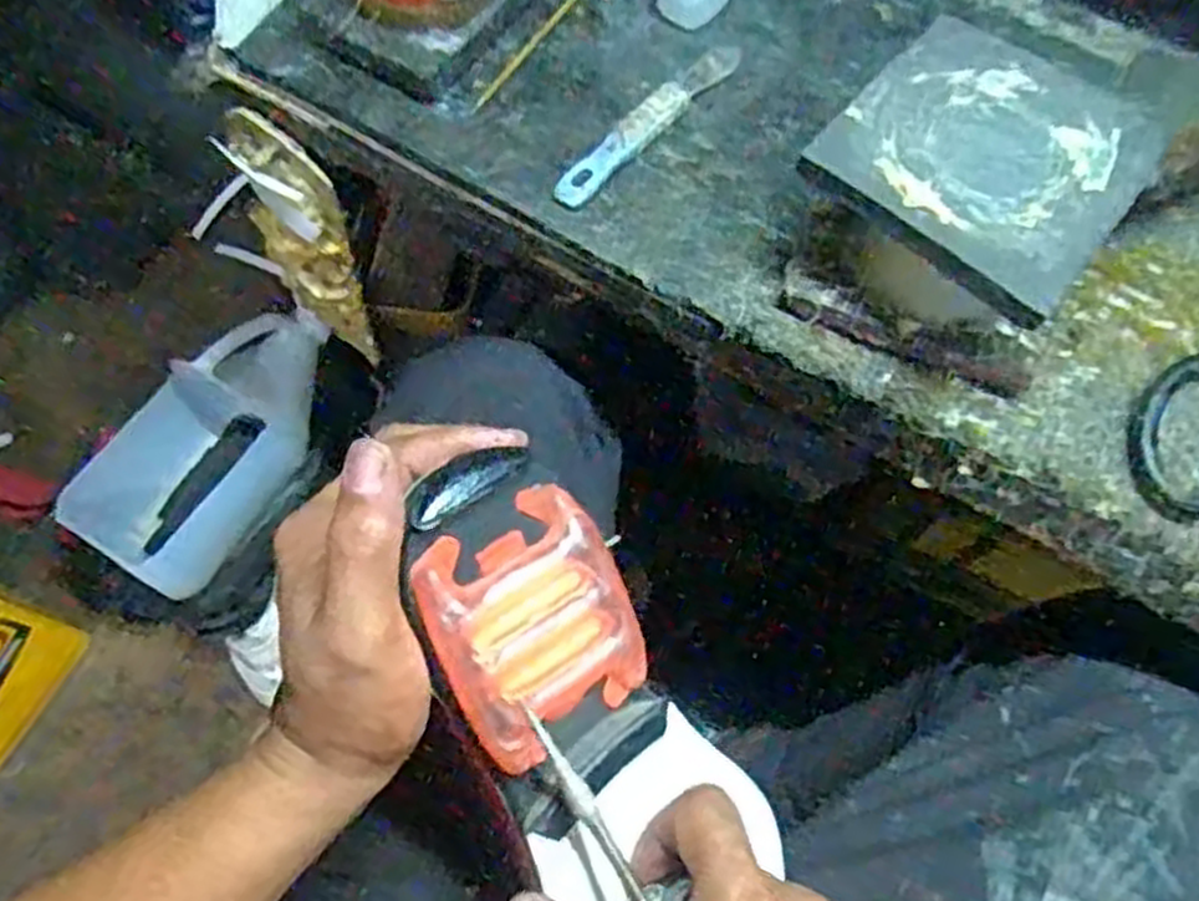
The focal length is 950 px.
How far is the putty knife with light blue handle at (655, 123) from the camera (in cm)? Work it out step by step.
Endpoints: (557, 202), (733, 47)
Physical size ≈ 11.9 cm
Size in pixels = √((733 - 557)² + (202 - 47)²) = 235 px
Distance from the camera = focal length × physical size / size in pixels = 950 × 11.9 / 235 = 48.1 cm
